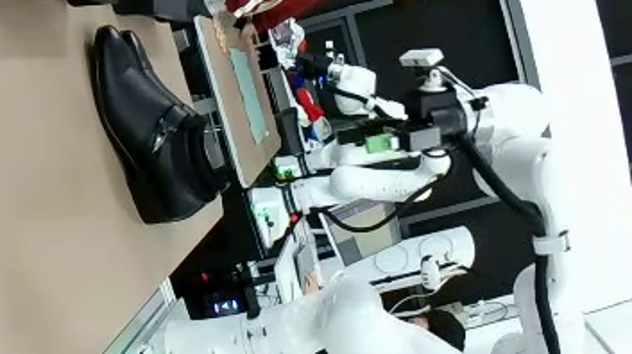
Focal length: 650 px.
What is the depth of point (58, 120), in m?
0.658
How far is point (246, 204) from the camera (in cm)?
211.2
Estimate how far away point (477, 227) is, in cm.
463.1
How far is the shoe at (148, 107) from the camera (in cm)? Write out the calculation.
Actual size ≈ 25.9 cm
Opposite edges: (117, 31), (192, 213)
Size in pixels = √((192 − 117)² + (213 − 31)²) = 197 px
Depth = focal length × actual size / size in pixels = 650 × 25.9 / 197 = 85.5 cm
